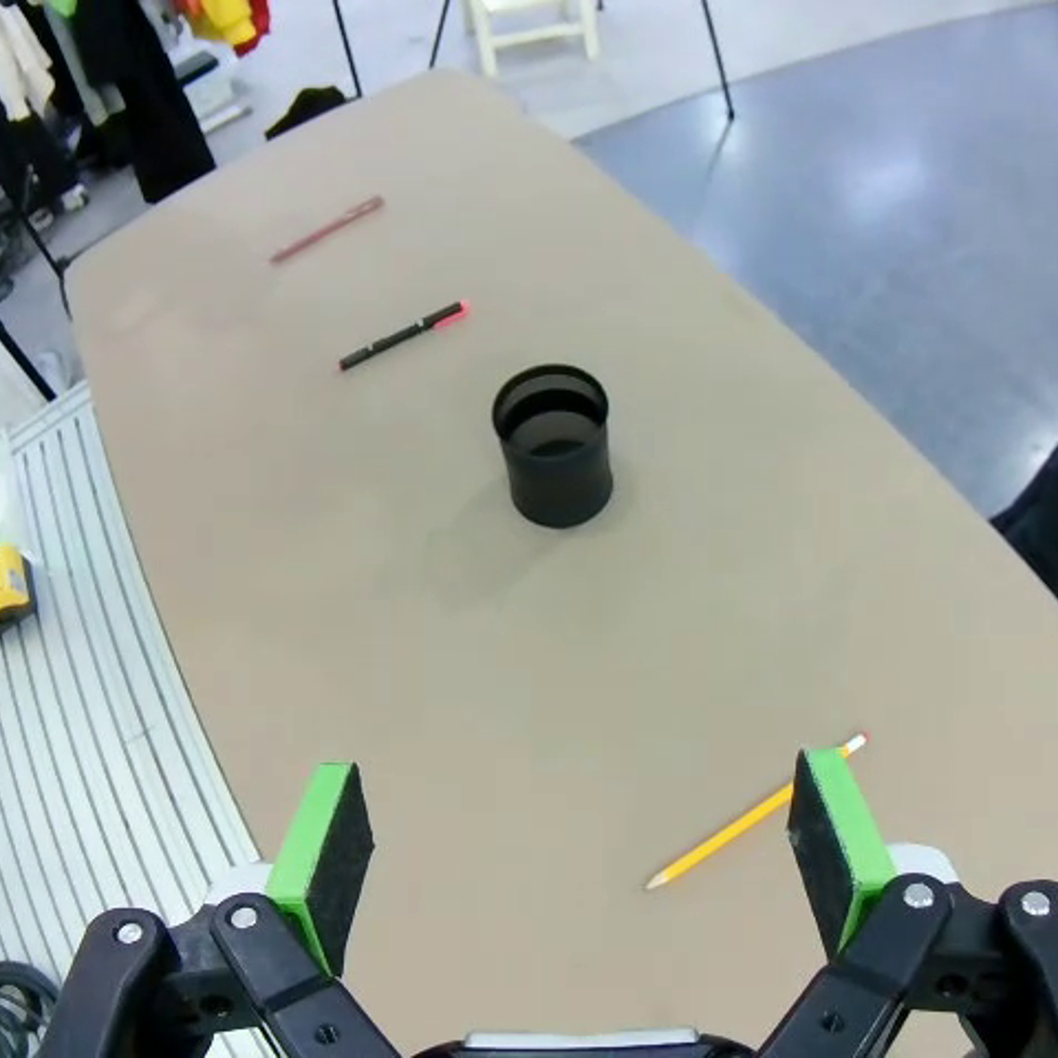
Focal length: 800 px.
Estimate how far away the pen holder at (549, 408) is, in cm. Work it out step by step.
Actual span ≈ 12.2 cm
Edges: (547, 366), (556, 526)
Span in pixels = √((556 − 547)² + (526 − 366)²) = 160 px
Depth = focal length × actual span ÷ span in pixels = 800 × 12.2 ÷ 160 = 61.0 cm
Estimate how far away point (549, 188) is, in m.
0.811
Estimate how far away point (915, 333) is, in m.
1.875
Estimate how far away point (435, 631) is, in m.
0.591
